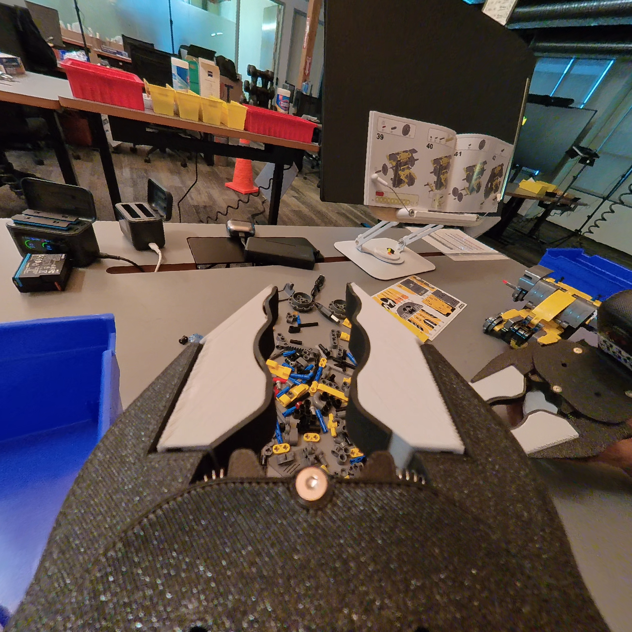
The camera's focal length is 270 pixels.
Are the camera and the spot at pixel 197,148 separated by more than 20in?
yes

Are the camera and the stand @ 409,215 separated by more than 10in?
yes

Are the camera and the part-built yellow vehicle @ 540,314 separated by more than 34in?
no

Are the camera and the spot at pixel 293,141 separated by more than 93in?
no

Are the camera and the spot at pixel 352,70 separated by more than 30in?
no

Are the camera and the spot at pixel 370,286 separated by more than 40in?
no

